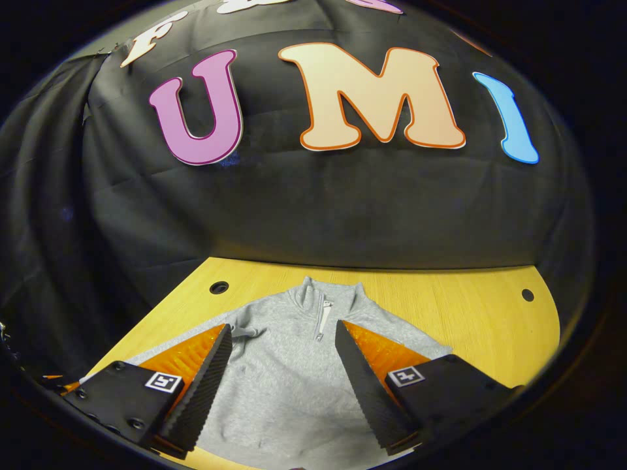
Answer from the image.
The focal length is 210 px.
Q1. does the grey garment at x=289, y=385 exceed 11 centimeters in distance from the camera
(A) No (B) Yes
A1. B

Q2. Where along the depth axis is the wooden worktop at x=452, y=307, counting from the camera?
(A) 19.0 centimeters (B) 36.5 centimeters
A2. B

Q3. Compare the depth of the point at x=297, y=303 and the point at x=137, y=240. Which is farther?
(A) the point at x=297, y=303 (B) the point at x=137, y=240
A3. B

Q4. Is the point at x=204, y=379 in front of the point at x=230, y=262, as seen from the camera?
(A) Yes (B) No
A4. A

